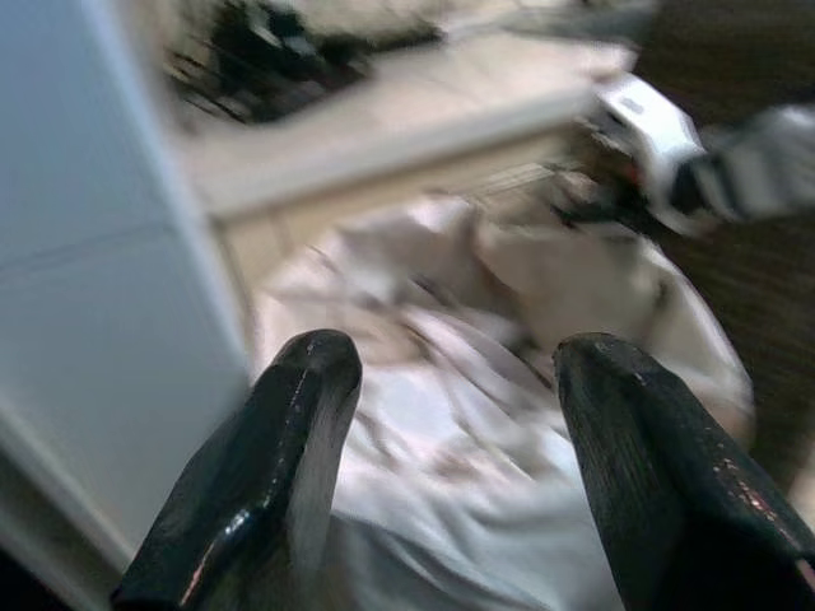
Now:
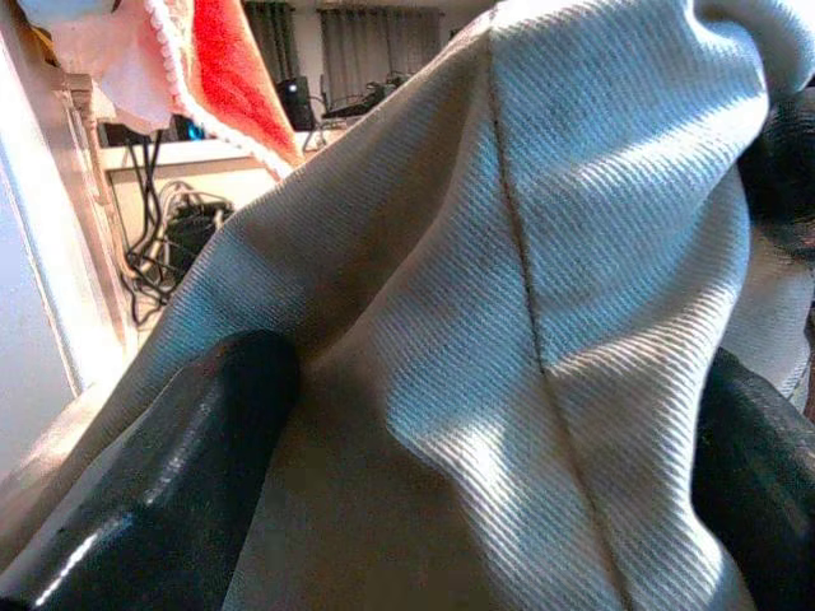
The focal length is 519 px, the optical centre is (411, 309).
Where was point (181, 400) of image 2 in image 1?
on the gripper
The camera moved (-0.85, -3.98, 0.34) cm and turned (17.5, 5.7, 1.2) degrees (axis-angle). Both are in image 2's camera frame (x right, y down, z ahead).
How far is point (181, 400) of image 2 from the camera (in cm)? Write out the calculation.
In image 1: it moves with the camera, so can't triangulate
Estimated depth ≈ 7.2 cm
